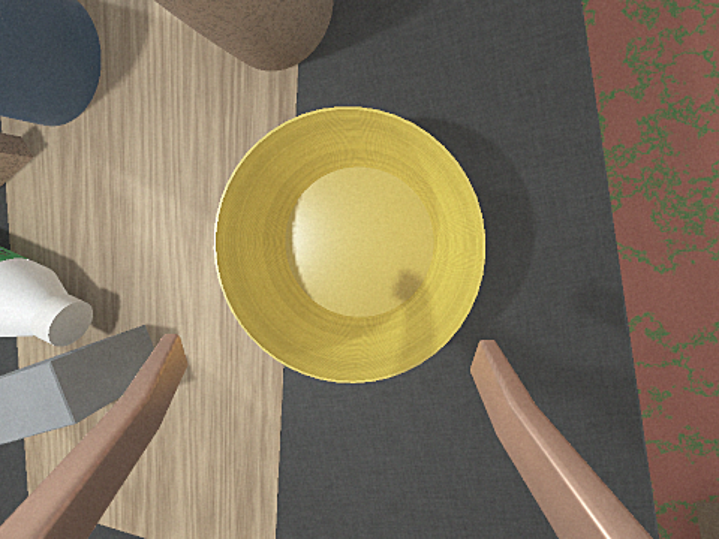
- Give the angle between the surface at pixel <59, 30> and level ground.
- approximately 89°
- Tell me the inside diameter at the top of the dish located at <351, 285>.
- approximately 11 centimeters
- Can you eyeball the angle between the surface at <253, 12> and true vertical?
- approximately 3°
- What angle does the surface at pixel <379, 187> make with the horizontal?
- approximately 0°
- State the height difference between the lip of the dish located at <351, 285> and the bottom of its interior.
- approximately 5 centimeters
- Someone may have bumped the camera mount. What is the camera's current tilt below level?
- approximately 78°
